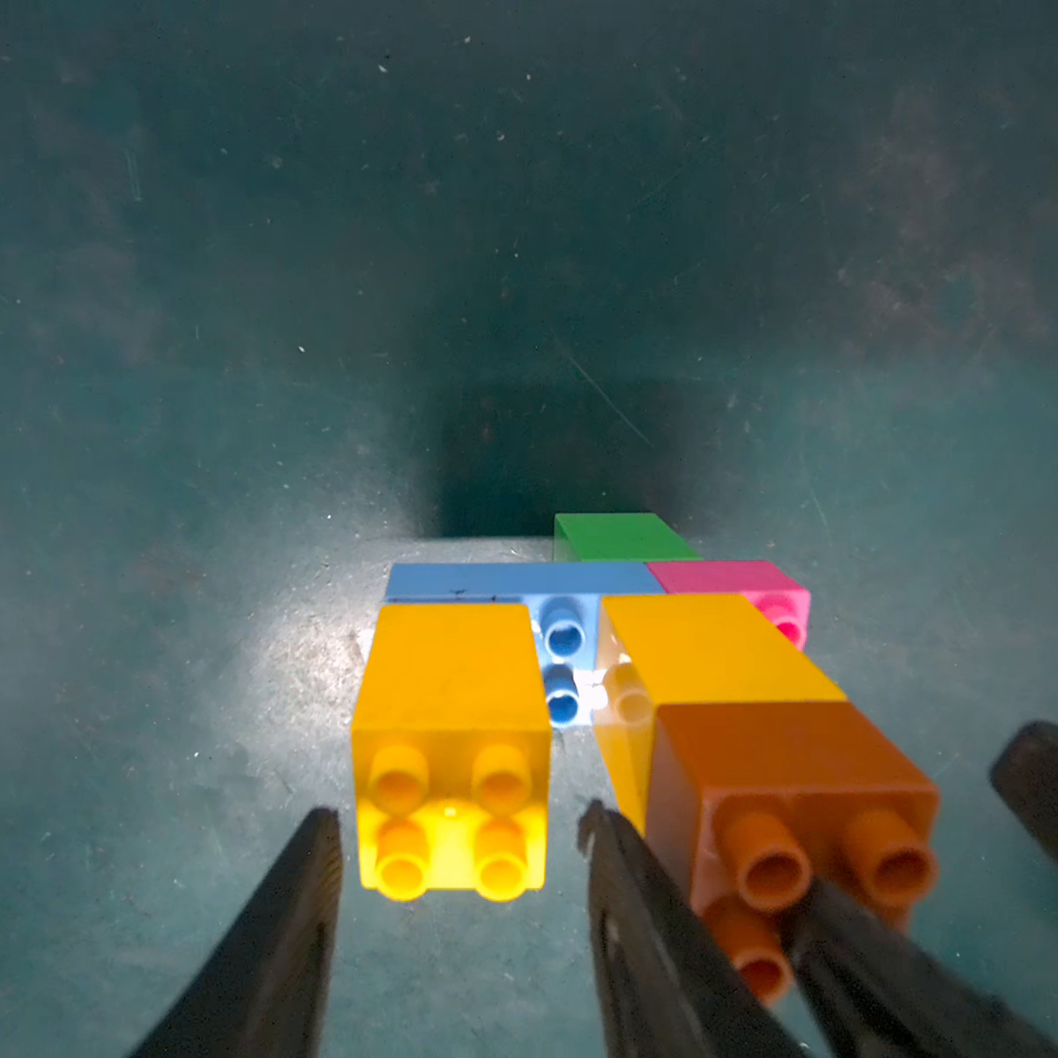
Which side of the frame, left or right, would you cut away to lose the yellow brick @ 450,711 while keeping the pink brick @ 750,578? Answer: Left
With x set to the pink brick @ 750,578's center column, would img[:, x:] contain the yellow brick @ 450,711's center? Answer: No
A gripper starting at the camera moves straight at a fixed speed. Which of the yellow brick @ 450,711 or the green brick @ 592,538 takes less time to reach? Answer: The yellow brick
